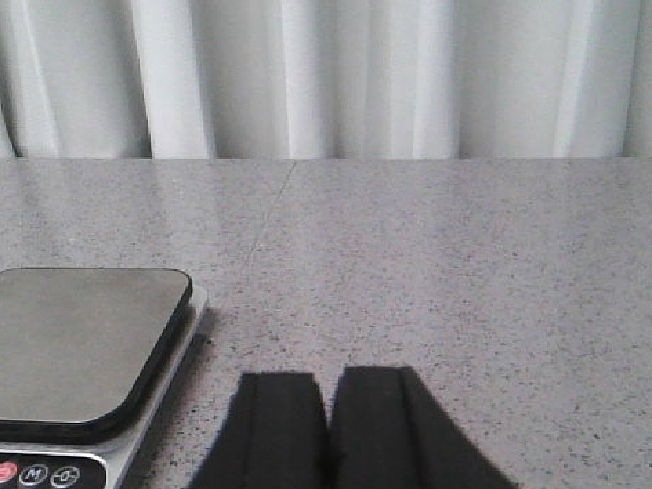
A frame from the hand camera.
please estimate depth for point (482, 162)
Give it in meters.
Its depth is about 0.687 m.
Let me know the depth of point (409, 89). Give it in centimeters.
Roughly 69.0 cm from the viewpoint.
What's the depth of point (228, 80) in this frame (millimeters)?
Close to 732 mm.
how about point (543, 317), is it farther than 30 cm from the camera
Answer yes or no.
yes
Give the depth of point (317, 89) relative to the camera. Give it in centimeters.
Point (317, 89) sits about 69.7 cm away.
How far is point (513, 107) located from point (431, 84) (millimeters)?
That's roughly 91 mm.
